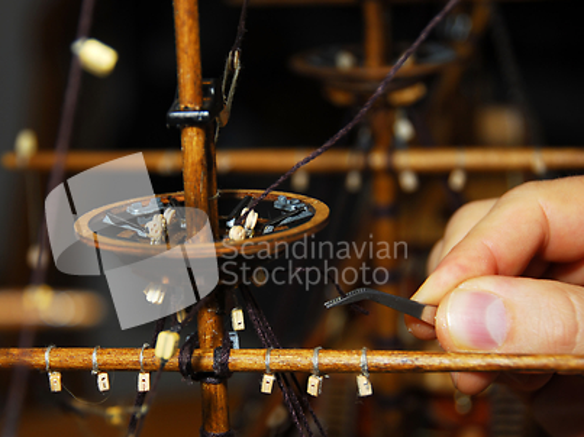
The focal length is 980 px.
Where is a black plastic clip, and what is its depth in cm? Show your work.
Pixel: (199, 115)
Endpoints: (167, 126), (220, 93)
Apparent span = sqrt((220 - 167)^2 + (126 - 93)^2) = 62 px
Physical span: about 1.2 cm
Depth = focal length * physical span / apparent span = 980 * 1.2 / 62 = 19.0 cm
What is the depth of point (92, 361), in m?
0.193
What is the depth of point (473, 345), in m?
0.189
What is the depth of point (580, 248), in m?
0.216
